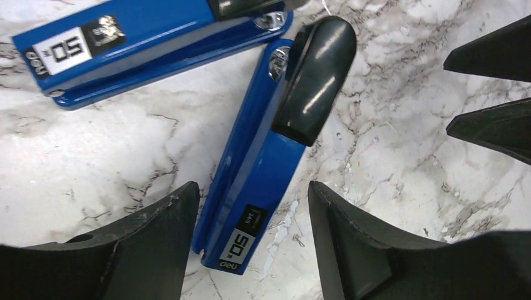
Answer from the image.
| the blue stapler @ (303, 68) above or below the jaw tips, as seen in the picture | above |
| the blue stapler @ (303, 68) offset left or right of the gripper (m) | right by 0.024 |
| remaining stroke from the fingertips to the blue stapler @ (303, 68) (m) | 0.031 |
